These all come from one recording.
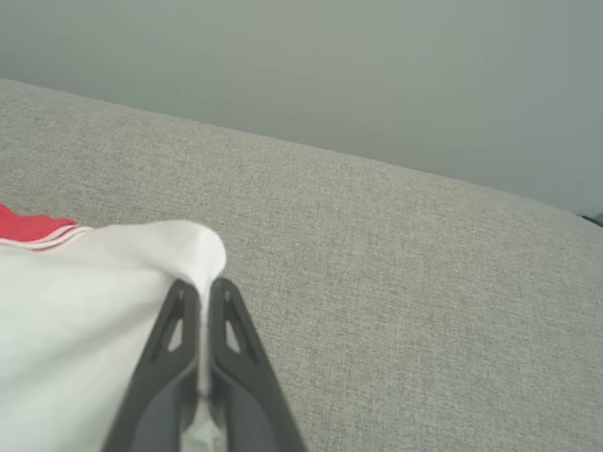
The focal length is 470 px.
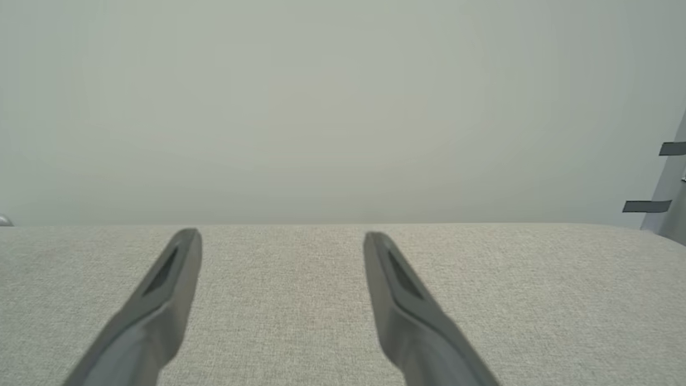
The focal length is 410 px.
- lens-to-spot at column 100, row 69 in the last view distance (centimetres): 59.3
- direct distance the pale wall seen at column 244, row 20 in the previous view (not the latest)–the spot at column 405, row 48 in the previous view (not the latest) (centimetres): 15.5
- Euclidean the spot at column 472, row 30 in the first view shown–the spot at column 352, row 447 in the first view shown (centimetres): 38.1
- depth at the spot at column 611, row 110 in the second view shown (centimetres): 62.2
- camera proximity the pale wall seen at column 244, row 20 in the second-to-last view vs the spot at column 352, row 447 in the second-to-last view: spot at column 352, row 447 in the second-to-last view
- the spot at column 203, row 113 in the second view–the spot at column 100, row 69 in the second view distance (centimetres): 18.0
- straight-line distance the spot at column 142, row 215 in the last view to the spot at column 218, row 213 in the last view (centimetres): 15.3
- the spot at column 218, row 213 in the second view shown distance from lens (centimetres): 70.8
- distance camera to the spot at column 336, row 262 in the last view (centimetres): 40.0
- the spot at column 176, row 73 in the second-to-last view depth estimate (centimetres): 52.4
